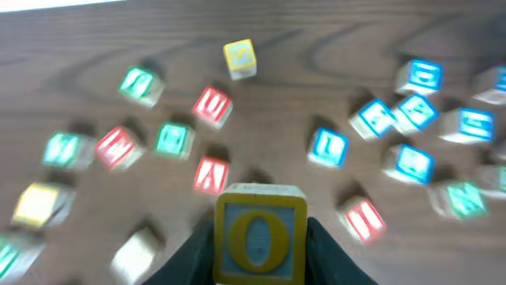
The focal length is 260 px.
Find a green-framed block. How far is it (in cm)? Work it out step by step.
Position in the image: (176, 134)
Opposite edges: (158, 135), (191, 144)
Size in the image = √((191 - 158)² + (144 - 135)²) = 34 px
Real size ≈ 3.4 cm
Distance from the camera = focal length · real size / size in the image = 260 · 3.4 / 34 = 26.0 cm
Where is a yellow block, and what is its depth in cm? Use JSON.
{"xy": [37, 199], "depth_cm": 25.4}
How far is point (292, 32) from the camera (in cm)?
31.5
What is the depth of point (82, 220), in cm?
28.1
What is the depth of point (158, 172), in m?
0.289
